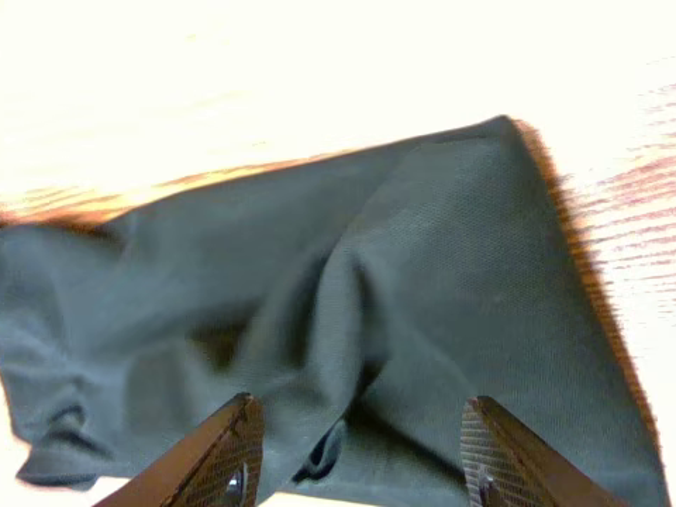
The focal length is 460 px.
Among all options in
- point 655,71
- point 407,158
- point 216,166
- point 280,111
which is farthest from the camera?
point 216,166

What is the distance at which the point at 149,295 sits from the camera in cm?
23.4

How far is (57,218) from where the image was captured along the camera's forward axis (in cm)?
28.6

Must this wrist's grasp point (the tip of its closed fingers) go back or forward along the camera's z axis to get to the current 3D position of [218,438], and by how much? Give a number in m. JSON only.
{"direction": "back", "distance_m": 0.021}

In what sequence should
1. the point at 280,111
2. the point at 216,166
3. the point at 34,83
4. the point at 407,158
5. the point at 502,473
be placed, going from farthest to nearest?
the point at 34,83
the point at 216,166
the point at 280,111
the point at 407,158
the point at 502,473

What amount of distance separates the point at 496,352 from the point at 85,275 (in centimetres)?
20.5

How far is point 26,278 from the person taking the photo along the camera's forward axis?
0.257 meters

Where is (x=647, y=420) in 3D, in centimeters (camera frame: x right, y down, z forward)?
(11.4, 6.2, 16.2)

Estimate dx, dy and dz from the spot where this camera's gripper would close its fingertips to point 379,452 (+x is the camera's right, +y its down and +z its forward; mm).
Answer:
(13, 51, 100)

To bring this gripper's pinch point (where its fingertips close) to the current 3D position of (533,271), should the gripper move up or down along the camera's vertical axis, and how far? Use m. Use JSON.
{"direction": "up", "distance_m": 0.028}

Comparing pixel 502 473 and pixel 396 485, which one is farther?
pixel 396 485

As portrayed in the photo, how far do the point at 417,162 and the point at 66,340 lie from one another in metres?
0.210

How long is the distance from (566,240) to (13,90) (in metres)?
0.297

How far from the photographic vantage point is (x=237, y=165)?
0.687 feet

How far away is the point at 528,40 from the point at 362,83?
0.059 meters

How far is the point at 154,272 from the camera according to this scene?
232 mm

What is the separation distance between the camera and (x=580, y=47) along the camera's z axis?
13.4 cm

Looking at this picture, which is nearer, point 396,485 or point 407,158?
point 407,158

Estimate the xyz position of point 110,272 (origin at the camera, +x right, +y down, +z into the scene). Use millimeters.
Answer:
(-115, 10, 238)

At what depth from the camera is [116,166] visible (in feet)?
0.809

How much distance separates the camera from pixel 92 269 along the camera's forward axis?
0.240m

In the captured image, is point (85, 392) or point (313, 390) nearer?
point (313, 390)

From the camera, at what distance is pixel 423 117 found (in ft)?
0.536

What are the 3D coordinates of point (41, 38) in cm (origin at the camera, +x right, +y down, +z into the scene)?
(-15.2, -11.1, 24.0)

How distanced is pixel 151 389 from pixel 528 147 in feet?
0.700

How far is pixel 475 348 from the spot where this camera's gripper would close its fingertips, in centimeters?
9.1

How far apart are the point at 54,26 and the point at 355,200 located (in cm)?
18.1
